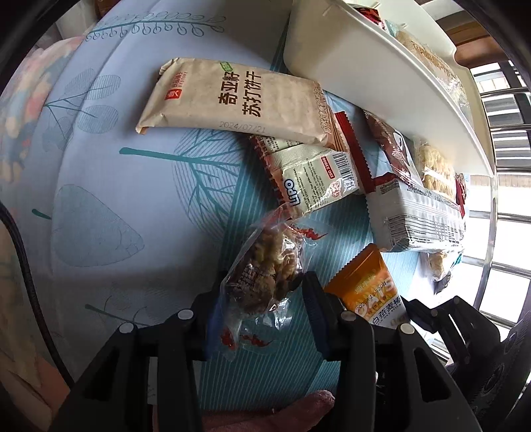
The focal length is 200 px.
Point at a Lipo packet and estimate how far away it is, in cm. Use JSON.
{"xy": [315, 179], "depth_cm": 12.3}
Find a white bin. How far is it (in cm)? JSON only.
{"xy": [348, 66], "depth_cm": 9.4}
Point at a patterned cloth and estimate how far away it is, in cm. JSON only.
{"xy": [100, 186], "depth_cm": 9.8}
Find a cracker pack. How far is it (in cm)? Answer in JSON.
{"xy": [239, 103], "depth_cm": 9.6}
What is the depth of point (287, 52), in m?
0.109
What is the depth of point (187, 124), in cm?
9.3
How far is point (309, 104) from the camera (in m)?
0.108
